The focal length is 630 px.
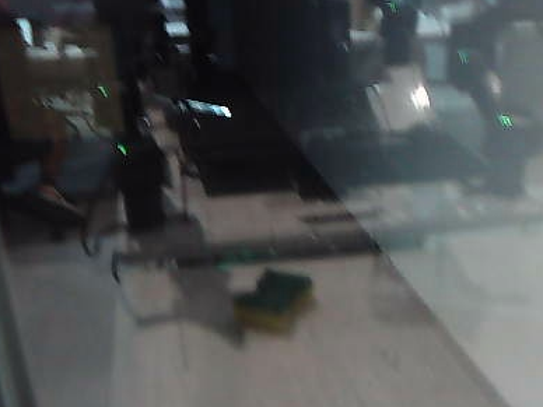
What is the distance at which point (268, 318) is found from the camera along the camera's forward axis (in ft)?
2.573

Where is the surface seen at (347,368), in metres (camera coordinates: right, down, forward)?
(0.083, 0.180, 0.681)

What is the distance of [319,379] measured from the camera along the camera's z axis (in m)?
0.662

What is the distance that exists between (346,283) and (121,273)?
1.071ft

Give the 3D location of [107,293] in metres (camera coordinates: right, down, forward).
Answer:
(-0.226, 0.123, 0.864)

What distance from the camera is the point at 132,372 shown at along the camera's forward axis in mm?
684

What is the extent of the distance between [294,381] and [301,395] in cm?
2.6

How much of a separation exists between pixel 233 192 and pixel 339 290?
1.213 ft

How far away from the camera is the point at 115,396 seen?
2.119 ft

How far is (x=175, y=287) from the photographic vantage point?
0.871 m

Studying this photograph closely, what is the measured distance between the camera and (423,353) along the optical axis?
2.306ft

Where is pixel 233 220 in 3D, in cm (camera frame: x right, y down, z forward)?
(-6.3, 2.7, 103.0)

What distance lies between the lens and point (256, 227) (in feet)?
3.274

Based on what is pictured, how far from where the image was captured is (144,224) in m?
0.991

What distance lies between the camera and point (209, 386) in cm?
65.5

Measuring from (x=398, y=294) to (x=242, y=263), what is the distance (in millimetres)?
237
